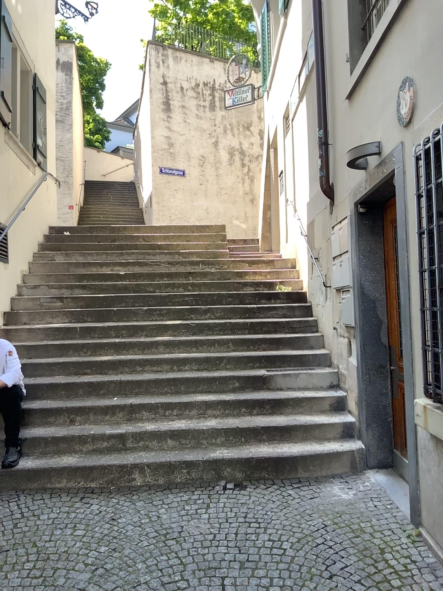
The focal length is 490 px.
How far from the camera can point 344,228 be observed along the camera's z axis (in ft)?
14.5

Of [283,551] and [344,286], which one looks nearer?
[283,551]

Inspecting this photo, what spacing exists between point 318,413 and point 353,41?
10.3ft

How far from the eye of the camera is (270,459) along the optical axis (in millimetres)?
3857

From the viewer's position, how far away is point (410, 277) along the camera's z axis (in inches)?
111

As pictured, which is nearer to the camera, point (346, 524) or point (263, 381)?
point (346, 524)

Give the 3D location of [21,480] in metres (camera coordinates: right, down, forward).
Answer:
(-1.49, 1.37, 3.63)

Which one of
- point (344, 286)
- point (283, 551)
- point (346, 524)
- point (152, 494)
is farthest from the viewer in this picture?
point (344, 286)

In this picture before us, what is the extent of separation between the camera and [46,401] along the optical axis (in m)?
4.46

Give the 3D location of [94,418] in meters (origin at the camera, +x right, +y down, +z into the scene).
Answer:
(-1.12, 1.09, 4.32)

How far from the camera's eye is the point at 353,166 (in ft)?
13.0

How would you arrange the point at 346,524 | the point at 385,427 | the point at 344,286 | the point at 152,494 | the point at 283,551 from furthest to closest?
the point at 344,286 > the point at 385,427 > the point at 152,494 > the point at 346,524 > the point at 283,551

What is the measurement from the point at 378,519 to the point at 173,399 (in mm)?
2111

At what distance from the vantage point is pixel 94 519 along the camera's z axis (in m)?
3.21

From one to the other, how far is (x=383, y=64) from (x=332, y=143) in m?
1.53

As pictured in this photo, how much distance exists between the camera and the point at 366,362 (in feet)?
13.1

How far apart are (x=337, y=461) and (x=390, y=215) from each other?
197cm

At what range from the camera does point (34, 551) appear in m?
2.84

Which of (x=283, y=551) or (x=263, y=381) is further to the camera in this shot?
(x=263, y=381)

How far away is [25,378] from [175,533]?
2420 millimetres

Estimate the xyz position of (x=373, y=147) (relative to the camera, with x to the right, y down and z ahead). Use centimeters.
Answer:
(105, -101, 341)

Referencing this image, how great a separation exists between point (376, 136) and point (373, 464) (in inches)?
99.3

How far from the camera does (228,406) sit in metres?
4.52
